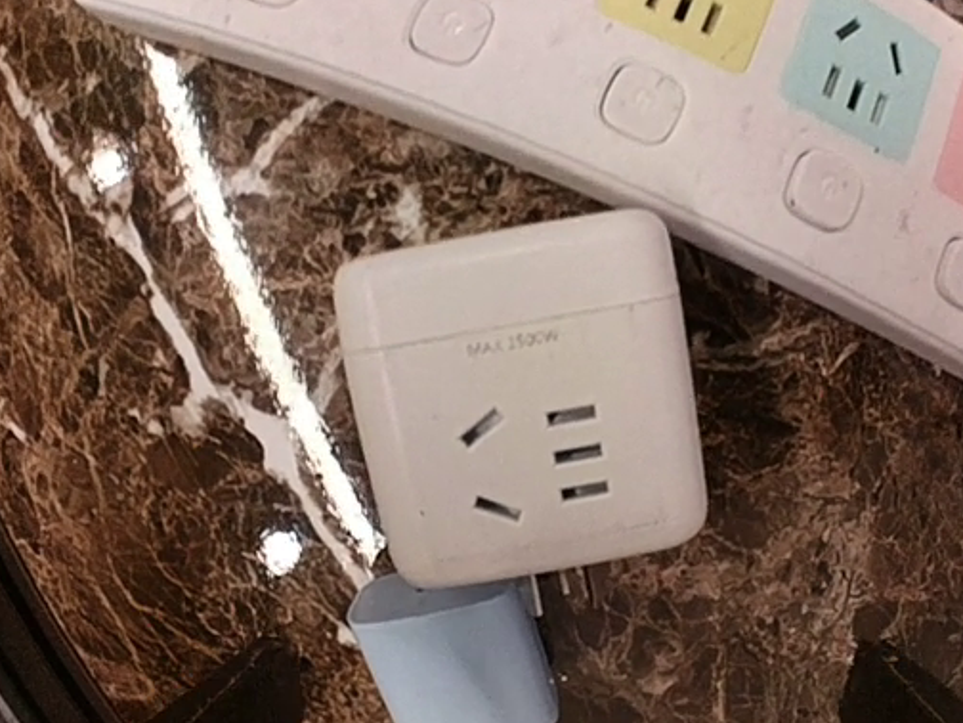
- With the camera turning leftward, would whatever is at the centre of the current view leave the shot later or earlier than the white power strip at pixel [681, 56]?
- Later.
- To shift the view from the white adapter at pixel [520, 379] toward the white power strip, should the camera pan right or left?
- Right.
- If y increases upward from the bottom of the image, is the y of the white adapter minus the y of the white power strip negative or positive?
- Negative.
